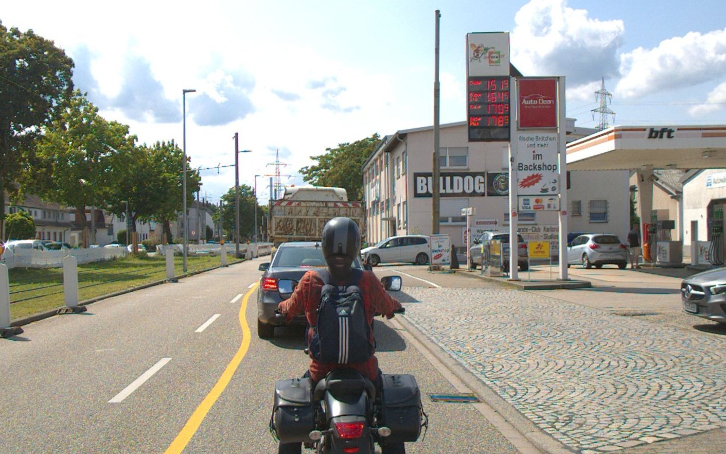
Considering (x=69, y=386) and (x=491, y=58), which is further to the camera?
(x=491, y=58)

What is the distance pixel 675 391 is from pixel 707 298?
17.1 feet

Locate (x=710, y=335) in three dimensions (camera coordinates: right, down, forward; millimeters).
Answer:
(4989, 1480, 12079)

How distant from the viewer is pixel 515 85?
25853 mm

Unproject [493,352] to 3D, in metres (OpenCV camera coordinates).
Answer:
(1.75, 1.60, 11.20)

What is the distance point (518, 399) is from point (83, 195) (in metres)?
50.9

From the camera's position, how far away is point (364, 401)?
4493mm

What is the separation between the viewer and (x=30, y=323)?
16.1 m

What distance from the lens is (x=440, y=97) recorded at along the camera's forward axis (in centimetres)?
3718

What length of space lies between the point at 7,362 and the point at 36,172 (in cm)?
3761

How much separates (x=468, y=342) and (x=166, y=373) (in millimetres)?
4661

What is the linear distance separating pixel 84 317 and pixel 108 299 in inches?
194

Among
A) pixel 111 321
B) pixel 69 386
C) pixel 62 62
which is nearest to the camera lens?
pixel 69 386

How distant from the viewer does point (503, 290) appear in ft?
73.4

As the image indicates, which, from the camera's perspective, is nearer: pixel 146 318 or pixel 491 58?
pixel 146 318

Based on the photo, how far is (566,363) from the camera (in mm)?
9908

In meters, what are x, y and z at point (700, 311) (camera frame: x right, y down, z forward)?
(5.19, 1.24, 12.97)

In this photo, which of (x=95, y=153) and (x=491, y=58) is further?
(x=95, y=153)

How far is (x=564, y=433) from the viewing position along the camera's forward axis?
21.7 ft

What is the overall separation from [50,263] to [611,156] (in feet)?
103

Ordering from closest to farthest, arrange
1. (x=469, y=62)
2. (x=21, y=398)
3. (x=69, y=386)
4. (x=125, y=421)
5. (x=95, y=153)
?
(x=125, y=421) → (x=21, y=398) → (x=69, y=386) → (x=469, y=62) → (x=95, y=153)

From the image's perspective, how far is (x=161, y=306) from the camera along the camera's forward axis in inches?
752

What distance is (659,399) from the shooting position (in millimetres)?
7786
